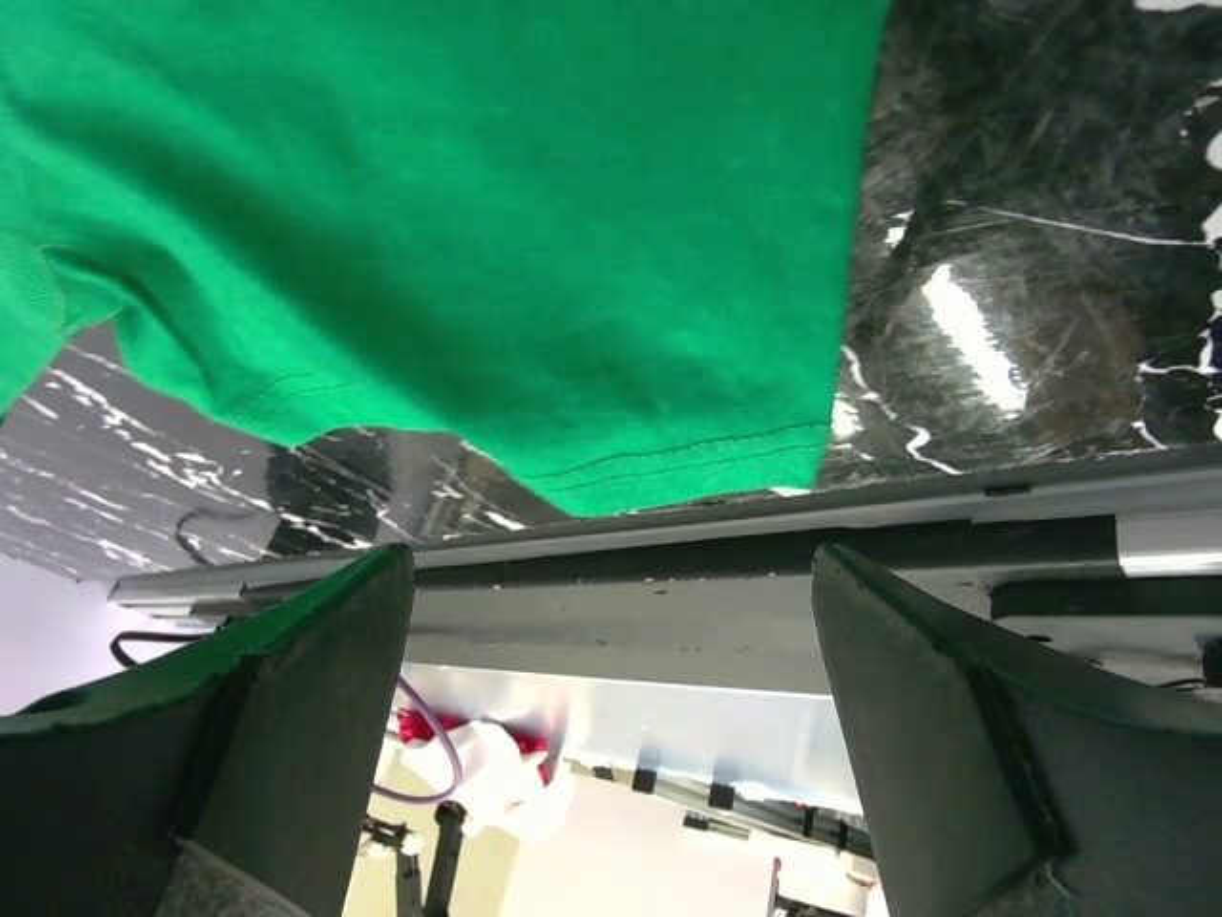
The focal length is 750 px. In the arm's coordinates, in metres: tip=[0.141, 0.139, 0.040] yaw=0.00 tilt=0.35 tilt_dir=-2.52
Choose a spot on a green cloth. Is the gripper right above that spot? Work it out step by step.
Green cloth: pixel (545, 230)
Going straight down, the gripper lands at: (634, 484)
Gap right in the image ≈ -0.017 m
Gap up in the image ≈ 0.059 m
Image right, in the arm's axes = (cos(yaw), sin(yaw)) = (cos(0.00), sin(0.00)) = (1.000, 0.000)
Image up, in the arm's axes = (-sin(yaw), cos(yaw)) = (0.000, 1.000)
Move = gap right × image right + gap up × image up = -0.017 × (1.000, 0.000) + 0.059 × (0.000, 1.000) = (-0.017, 0.059) m
Goal = tip + move = (0.141, 0.139) + (-0.017, 0.059) = (0.124, 0.198) m
Distance to move = √((-0.017)² + 0.059²) = 0.061 m
Lined up (within 0.02 m)? 0.061 ≥ 0.02, so no
